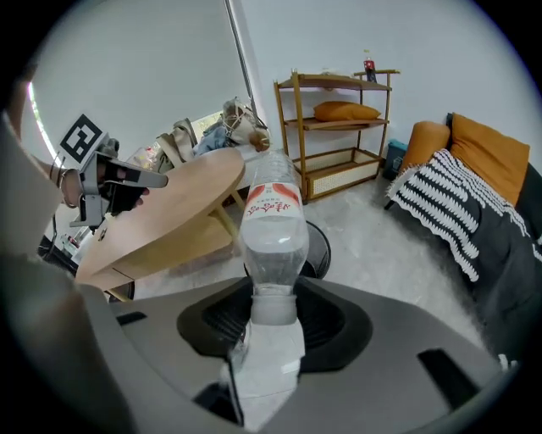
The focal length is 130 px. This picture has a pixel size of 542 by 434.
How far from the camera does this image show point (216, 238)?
0.28m

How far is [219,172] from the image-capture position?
309 mm

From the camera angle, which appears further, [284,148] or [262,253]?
[284,148]

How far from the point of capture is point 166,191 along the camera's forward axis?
32.3 cm

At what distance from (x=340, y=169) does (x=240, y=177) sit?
663 millimetres

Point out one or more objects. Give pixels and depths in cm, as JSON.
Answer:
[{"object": "wooden shelf", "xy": [339, 128], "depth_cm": 51.4}, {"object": "bottle", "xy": [273, 246], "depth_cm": 9.7}]

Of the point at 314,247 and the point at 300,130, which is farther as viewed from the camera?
the point at 300,130

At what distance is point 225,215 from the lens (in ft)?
1.04

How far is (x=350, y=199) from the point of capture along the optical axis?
0.76 meters

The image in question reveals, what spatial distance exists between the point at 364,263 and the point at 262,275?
1.939ft

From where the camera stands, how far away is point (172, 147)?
541 millimetres

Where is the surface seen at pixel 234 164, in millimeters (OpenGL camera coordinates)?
(-107, 140, -322)

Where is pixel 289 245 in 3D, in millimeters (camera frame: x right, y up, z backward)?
(12, -22, -97)

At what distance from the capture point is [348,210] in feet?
2.31

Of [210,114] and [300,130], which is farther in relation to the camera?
[210,114]

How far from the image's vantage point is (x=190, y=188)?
28.9 centimetres

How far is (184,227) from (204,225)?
47 mm
